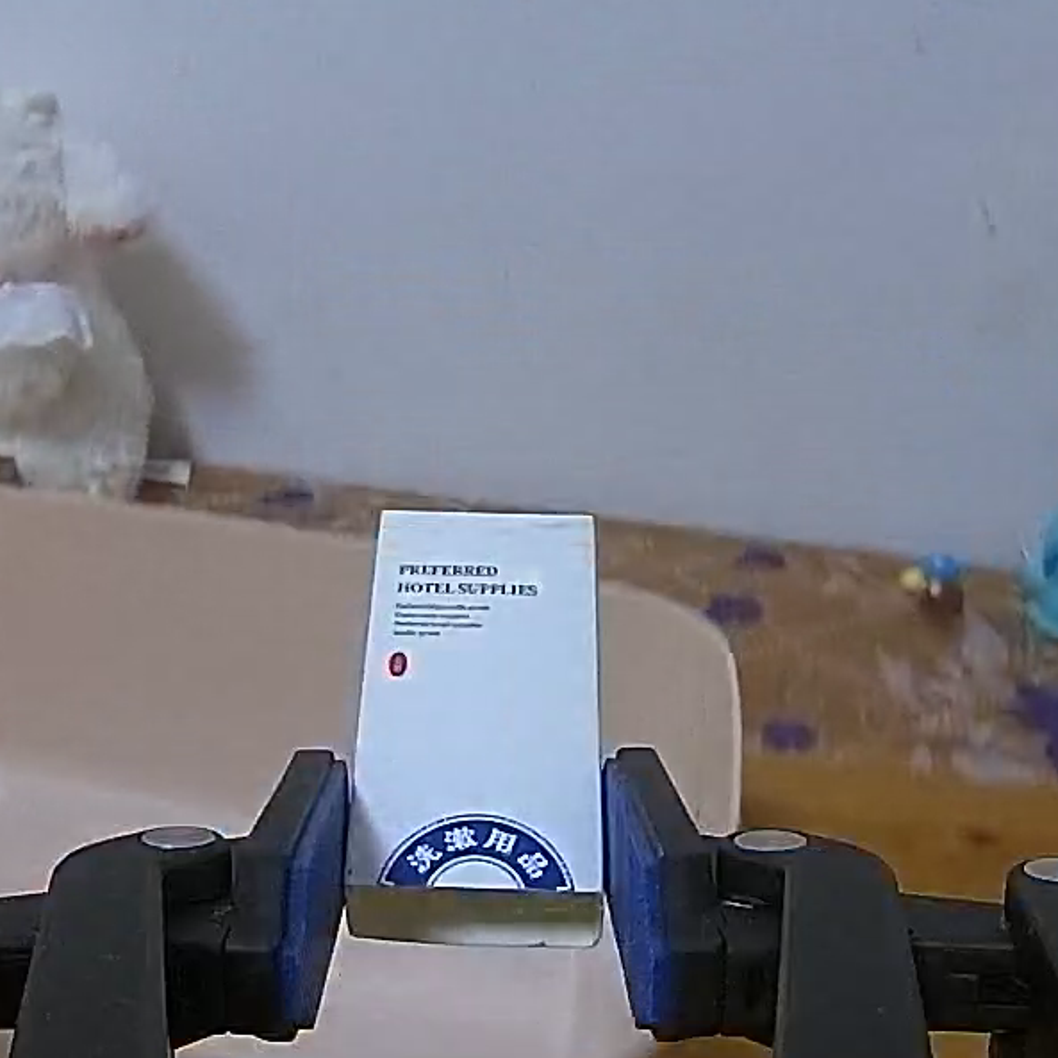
**Question:** Determine whether the white box at <480, 727> is narrower than 50 millimetres. Yes or no?
**Answer:** yes

**Question:** Which one is more distant from the lens: the beige plastic bin at <43, 678> or the white box at <480, 727>?
**Answer:** the beige plastic bin

**Question:** Give me the direct distance from the white box at <480, 727> to the beige plastic bin at <43, 678>. Roughly is fine. Say it as you would aloud.
**Answer:** three hundred fifty-one millimetres

